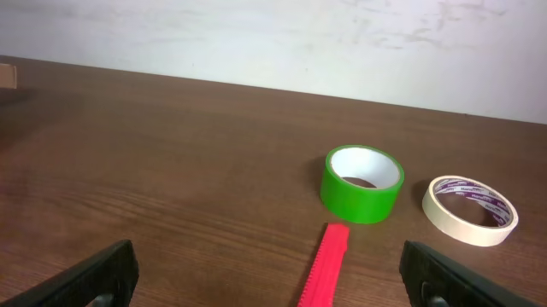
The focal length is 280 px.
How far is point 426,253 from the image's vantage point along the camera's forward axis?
0.081 m

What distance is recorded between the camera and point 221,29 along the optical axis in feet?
1.926

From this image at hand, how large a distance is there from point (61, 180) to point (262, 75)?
423 mm

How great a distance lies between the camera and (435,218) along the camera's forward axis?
0.316 m

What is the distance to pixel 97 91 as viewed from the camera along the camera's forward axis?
23.38 inches

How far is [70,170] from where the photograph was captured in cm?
37.9

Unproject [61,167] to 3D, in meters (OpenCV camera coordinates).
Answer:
(-0.291, 0.021, 0.382)

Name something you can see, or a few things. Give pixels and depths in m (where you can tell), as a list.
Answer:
- beige tape roll [470, 210]: 0.342 m
- green tape roll [361, 184]
- orange-red cutter [326, 264]: 0.265 m

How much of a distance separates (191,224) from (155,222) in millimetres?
42

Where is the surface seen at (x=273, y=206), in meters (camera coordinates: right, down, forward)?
(0.002, 0.066, 0.335)

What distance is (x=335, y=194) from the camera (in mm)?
315

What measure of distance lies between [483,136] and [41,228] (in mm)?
669

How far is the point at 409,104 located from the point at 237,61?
1.262ft

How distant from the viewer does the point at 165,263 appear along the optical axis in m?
0.269

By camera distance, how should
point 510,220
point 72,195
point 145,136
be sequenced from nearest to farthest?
point 510,220 → point 72,195 → point 145,136

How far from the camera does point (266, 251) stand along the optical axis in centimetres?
28.4

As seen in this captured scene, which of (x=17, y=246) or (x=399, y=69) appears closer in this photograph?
(x=17, y=246)

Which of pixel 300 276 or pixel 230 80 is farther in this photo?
pixel 230 80
